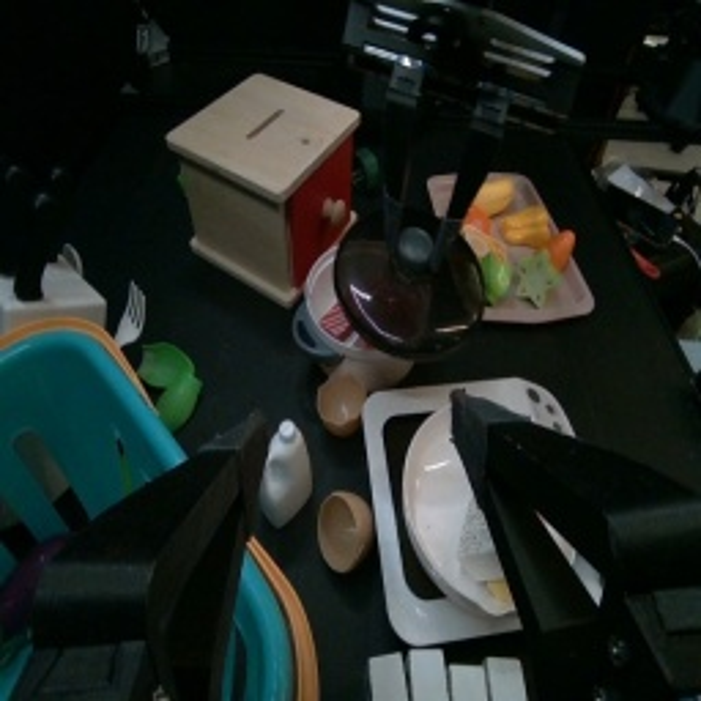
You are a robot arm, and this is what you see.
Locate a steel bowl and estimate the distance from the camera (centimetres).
Not in the image.

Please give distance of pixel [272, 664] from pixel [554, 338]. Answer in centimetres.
42.9 centimeters.

